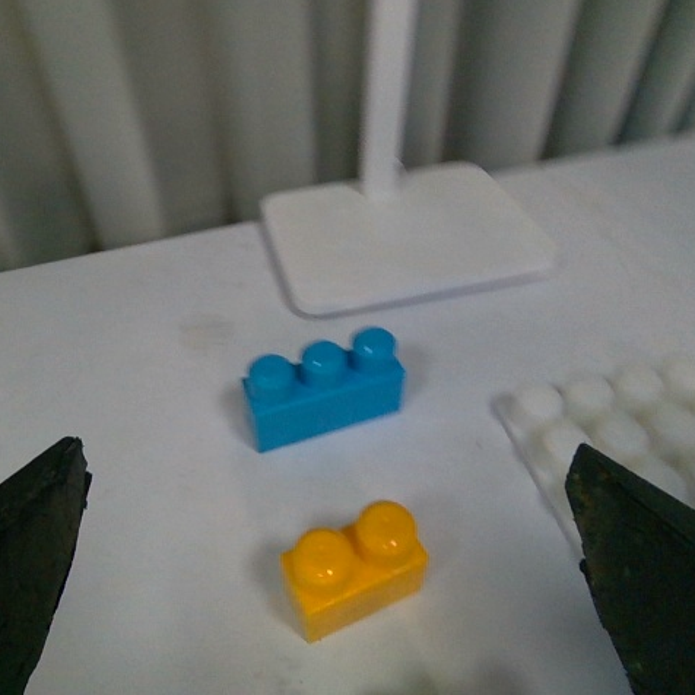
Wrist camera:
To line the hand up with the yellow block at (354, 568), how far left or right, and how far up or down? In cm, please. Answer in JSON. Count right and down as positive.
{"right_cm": 2.8, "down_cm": 14.0}
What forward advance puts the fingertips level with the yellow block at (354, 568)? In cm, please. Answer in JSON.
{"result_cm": 9.2}
